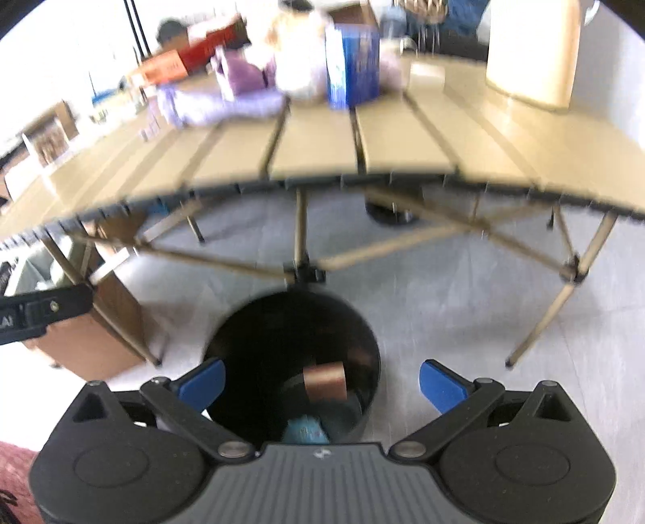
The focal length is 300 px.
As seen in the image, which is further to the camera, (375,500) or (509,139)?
(509,139)

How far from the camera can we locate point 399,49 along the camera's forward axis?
0.499 m

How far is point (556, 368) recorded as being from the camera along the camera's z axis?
1.756ft

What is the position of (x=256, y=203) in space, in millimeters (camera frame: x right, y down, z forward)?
(-237, -301, 994)

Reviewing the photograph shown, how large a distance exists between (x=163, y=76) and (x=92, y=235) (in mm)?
547

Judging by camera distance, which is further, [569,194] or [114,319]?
[114,319]

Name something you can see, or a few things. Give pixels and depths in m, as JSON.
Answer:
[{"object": "blue toy", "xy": [304, 431], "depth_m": 0.500}, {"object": "brown block", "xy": [325, 381], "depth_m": 0.498}, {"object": "bin", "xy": [292, 323], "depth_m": 0.451}]

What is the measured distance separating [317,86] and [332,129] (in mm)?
66

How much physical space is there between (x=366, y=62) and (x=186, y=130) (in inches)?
7.50

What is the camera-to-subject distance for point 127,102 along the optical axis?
452 mm

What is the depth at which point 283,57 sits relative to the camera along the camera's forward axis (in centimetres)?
23.0

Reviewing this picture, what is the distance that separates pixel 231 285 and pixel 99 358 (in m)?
0.405

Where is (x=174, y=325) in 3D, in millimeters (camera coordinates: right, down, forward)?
(-393, 93, 711)

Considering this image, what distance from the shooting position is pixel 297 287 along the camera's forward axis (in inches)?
15.38

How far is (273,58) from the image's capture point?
248mm

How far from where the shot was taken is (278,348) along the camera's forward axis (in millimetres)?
492

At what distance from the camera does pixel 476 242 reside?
0.797 m

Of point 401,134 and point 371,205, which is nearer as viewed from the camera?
point 401,134
